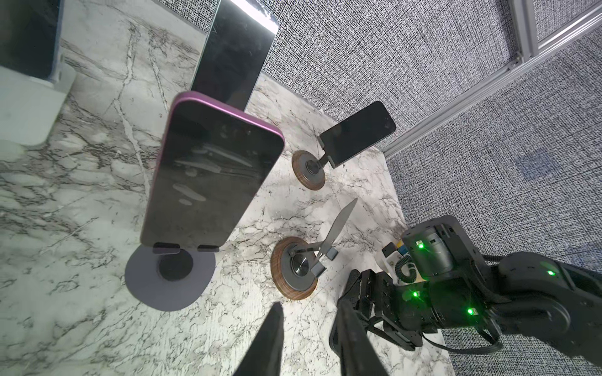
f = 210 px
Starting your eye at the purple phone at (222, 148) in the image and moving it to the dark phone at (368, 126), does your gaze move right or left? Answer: Right
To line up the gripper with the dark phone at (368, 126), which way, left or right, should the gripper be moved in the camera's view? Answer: Right
